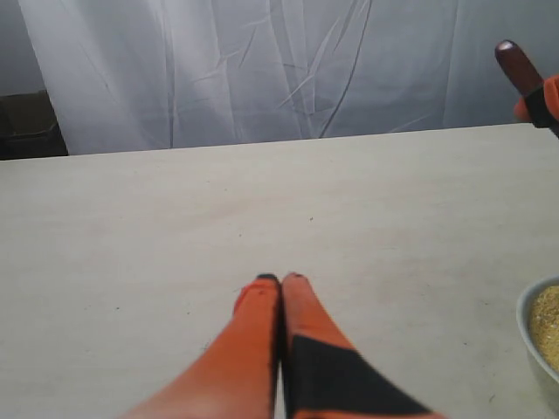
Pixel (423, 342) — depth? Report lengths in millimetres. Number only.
346

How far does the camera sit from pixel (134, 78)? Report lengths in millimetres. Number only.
769

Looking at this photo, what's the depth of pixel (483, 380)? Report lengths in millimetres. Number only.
313

